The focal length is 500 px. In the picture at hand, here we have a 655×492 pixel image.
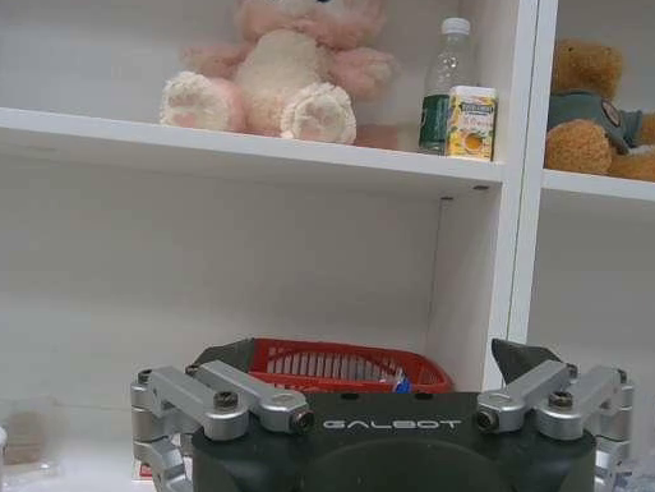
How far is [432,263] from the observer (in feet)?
2.291

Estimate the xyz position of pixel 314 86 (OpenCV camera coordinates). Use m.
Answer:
(-0.012, -0.151, 0.470)

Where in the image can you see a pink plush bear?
(281,51)

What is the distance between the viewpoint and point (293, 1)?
57.0cm

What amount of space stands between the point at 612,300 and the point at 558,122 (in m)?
0.296

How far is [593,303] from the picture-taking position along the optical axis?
706 mm

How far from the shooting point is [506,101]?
0.470 metres

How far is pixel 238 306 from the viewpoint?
2.269 ft

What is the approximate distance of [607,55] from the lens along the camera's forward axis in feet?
1.907

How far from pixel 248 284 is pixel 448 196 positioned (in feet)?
0.962

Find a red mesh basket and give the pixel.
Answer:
(336, 367)

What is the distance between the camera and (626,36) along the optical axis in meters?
0.697

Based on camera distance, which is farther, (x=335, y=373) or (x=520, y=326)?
(x=335, y=373)

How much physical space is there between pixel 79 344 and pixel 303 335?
301 mm

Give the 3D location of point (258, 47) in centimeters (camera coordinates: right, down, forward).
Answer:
(-8.0, -23.1, 57.9)

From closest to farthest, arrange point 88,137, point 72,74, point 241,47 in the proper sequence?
1. point 88,137
2. point 241,47
3. point 72,74

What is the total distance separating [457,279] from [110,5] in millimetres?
587

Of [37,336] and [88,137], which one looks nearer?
[88,137]

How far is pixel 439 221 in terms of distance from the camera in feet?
2.269
